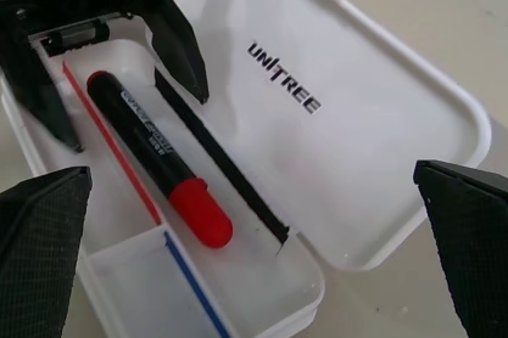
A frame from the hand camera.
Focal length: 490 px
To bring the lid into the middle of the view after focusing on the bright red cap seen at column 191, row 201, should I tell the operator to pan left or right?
Right.

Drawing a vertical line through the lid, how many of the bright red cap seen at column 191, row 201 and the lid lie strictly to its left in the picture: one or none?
One.

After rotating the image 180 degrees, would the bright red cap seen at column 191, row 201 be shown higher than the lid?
Yes.

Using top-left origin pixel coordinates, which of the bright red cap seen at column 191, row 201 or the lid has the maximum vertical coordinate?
The bright red cap.

